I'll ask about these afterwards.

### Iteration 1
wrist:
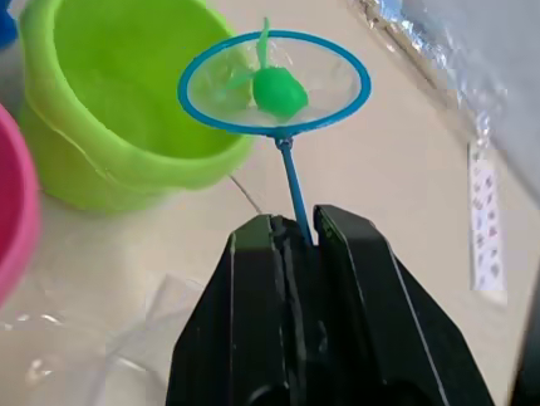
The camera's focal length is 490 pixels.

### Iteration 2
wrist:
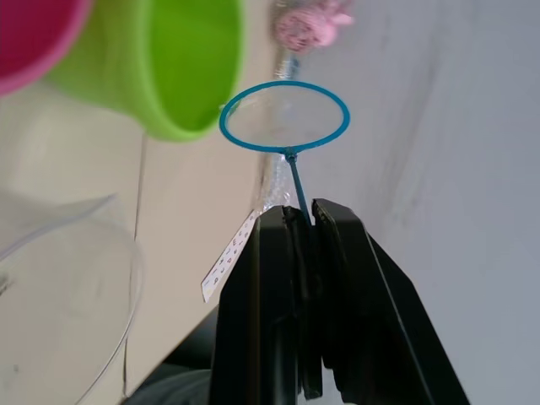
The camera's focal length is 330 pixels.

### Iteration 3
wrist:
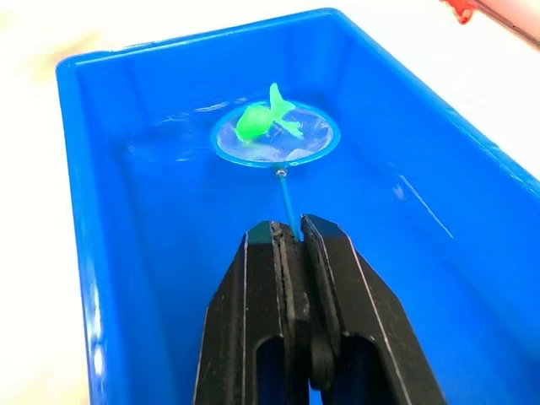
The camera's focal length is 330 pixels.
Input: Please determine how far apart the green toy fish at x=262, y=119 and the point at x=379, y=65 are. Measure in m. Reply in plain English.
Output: Somewhere around 0.096 metres.
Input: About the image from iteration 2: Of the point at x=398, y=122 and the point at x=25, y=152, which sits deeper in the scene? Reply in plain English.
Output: I'd go with the point at x=398, y=122.
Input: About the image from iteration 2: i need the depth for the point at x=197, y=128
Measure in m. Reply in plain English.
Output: It's about 0.234 metres away.
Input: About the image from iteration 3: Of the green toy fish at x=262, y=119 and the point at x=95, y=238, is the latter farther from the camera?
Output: no
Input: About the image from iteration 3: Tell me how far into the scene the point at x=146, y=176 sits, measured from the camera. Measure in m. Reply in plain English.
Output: Close to 0.235 metres.
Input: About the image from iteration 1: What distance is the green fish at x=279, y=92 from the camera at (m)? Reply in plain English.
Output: 0.190 metres, roughly.
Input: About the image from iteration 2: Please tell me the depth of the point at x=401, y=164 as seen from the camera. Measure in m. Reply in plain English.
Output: I'd say 0.664 metres.
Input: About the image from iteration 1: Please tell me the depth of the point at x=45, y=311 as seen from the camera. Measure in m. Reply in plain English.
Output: The camera is 0.252 metres from the point at x=45, y=311.
